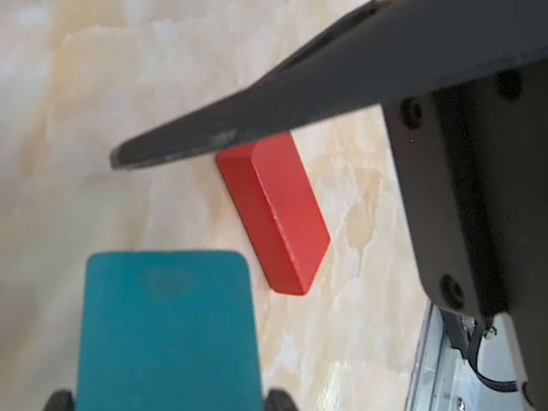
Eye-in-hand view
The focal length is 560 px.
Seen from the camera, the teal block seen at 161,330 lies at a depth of nine centimetres.
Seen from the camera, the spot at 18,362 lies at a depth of thirteen centimetres.
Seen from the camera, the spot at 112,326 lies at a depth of nine centimetres.
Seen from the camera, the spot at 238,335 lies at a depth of ten centimetres.
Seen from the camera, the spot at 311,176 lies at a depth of twenty-six centimetres.
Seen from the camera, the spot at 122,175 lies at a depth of sixteen centimetres.
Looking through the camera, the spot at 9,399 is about thirteen centimetres away.
